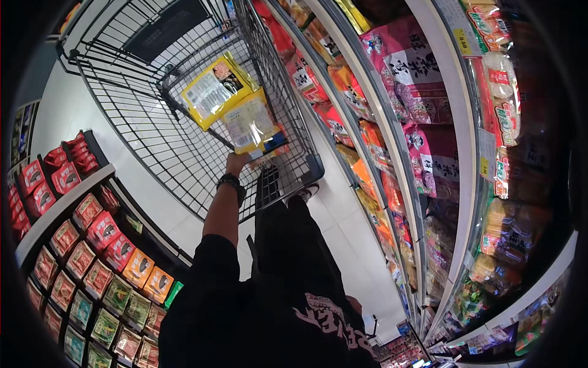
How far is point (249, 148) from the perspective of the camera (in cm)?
62.9

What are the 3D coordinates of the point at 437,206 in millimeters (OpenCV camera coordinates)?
(521, 86, 543)

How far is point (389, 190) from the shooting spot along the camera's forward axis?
78.5cm

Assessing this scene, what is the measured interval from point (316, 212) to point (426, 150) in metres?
1.008

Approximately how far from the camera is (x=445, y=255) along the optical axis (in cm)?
50.1

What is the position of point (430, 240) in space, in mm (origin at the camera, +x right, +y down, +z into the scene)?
(544, 229, 591)

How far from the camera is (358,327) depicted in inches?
10.68

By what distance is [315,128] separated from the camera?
1.099 meters

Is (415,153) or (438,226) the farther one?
(438,226)

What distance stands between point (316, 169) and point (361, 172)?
47.2cm

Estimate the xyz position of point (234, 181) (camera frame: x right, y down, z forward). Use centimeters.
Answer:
(-15.9, -0.4, 47.7)

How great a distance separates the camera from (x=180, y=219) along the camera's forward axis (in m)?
1.456

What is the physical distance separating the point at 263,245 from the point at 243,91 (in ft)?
1.709

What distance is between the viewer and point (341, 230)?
1474 millimetres

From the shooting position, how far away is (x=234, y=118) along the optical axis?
0.611 metres

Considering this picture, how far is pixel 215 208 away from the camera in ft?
1.178

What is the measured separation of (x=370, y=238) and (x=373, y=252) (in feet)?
0.833

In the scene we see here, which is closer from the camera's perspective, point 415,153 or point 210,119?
point 415,153

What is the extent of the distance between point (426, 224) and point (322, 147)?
0.799 meters

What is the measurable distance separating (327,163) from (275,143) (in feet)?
2.364
